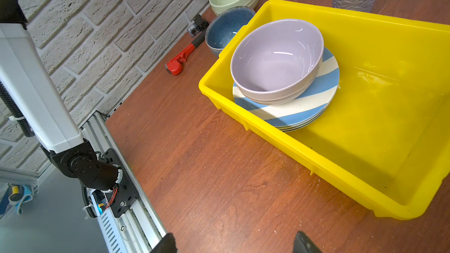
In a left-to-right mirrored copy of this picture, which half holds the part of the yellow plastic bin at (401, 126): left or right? left
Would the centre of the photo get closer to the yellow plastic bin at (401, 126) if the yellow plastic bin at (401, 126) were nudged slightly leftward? yes
